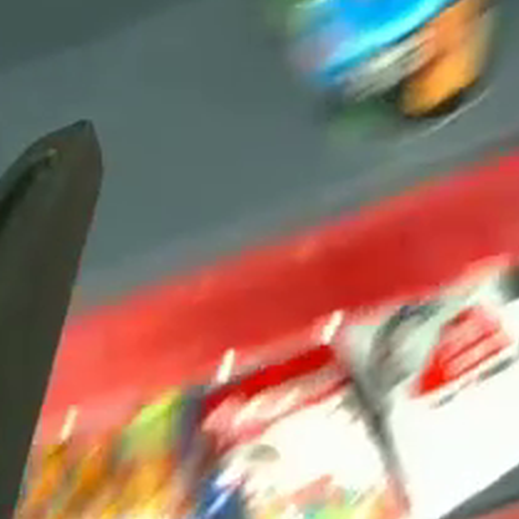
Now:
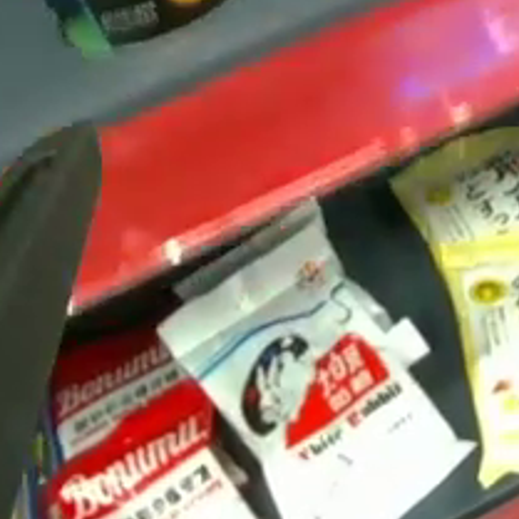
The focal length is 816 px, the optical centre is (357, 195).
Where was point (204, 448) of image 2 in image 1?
[340, 392]
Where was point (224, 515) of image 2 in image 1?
[349, 454]
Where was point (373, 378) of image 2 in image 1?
[493, 346]
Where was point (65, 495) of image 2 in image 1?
[218, 416]
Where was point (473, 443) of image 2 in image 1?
out of view
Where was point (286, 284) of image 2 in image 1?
hidden
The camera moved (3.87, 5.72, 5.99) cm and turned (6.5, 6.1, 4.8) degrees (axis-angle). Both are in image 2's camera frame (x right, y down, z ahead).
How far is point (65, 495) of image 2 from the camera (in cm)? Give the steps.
Match in image 1: (218, 416)
Lens distortion: small
With the camera's turn undone = (218, 416) rotated by (-6.5, -6.1, -4.8) degrees = (144, 541)
Parallax in x = 144 - 65 = 79 px
Pixels from centre = 144 - 357 = -213 px
Depth = (focal length * move right - pixels from centre * move ahead) / parallax = (816 * 3.87 - (-213) * 5.99) / 79 = (3157.92 - (-1275.87)) / 79 = 4433.79 / 79 = 56.1 cm
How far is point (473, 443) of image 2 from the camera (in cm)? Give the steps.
Match in image 1: out of view, so can't triangulate
Depth: about 55.2 cm
